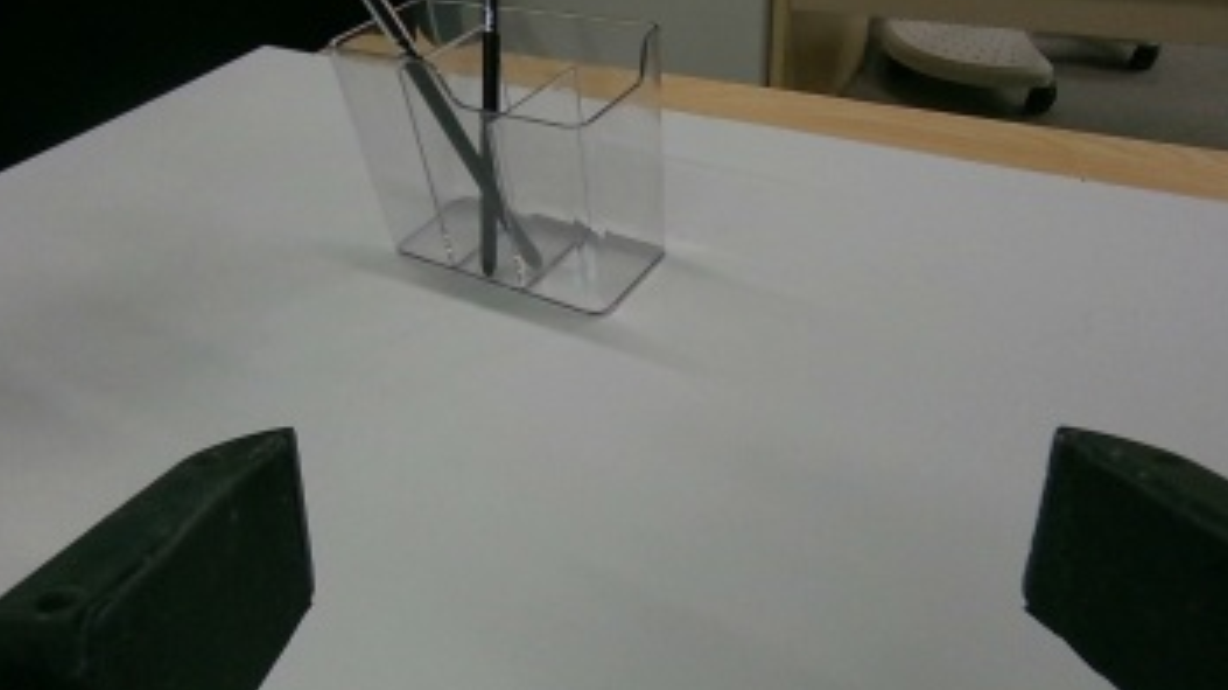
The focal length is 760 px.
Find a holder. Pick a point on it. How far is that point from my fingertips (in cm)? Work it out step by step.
Where the fingertips would meet: at (656, 450), depth ≈ 11.2 cm
Holder: at (575, 152), depth ≈ 27.2 cm
Ahead = object depth − fingertip depth = 27.2 − 11.2 = 16.0 cm
Right of the fingertips ≈ -1.6 cm
Down from the fingertips ≈ -9.7 cm
Total distance = √(ahead² + right² + down²) = √(16.0² + (-1.6)² + (-9.7)²) = 18.8 cm
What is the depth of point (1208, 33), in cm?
112.1
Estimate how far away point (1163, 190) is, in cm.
38.7
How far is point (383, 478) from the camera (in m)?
0.273
